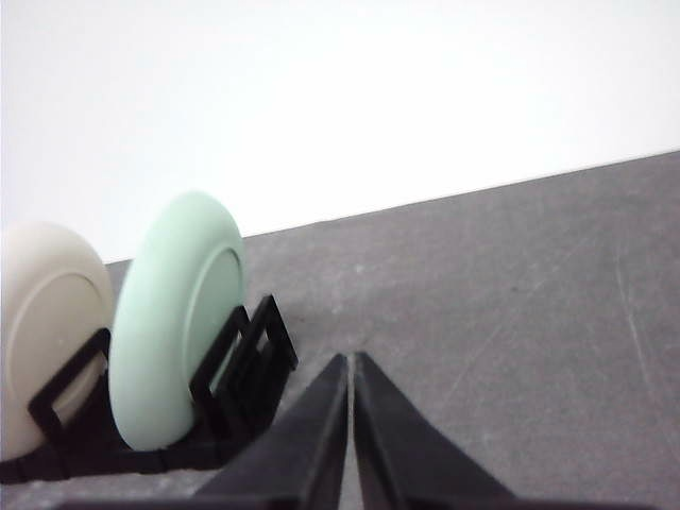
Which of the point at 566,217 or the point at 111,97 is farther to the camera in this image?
the point at 111,97

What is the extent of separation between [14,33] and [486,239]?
29.22 inches

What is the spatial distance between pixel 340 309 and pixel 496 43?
42.0 centimetres

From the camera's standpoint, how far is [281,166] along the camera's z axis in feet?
2.50

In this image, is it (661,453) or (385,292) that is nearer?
(661,453)

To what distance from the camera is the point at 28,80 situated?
29.09 inches

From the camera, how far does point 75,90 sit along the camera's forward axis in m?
0.74

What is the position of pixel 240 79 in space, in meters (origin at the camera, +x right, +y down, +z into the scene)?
(-0.159, -0.256, 0.707)

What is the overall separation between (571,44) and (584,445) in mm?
540

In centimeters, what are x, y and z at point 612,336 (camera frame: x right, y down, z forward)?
(21.3, 6.7, 39.0)

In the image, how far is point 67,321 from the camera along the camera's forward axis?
1.387ft

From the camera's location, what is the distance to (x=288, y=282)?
635 mm

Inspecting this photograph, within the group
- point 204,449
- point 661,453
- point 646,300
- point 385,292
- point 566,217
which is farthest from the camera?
point 566,217

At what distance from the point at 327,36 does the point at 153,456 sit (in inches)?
21.93

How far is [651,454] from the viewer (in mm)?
293

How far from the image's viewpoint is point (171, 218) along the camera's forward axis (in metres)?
0.33

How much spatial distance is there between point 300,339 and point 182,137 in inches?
16.83

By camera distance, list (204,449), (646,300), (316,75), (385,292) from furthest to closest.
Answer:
(316,75), (385,292), (646,300), (204,449)

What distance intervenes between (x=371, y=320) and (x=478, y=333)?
4.52 inches

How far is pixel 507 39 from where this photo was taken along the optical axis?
0.65 metres

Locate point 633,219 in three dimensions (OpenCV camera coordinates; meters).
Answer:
(0.322, -0.039, 0.546)

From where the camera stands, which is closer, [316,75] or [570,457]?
[570,457]

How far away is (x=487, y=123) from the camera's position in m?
0.70
